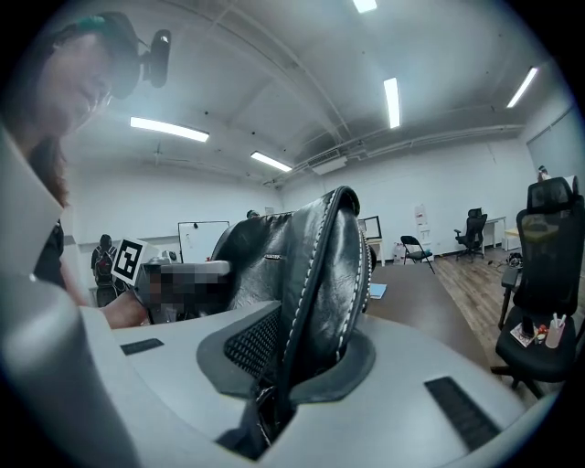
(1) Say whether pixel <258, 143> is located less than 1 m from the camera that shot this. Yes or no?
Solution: No.
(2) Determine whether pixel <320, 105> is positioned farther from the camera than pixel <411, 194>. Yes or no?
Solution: No.
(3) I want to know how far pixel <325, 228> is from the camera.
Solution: It's about 0.11 m away.
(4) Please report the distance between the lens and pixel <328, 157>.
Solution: Approximately 3.32 m.
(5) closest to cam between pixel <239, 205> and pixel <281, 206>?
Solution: Pixel <239, 205> is nearer.
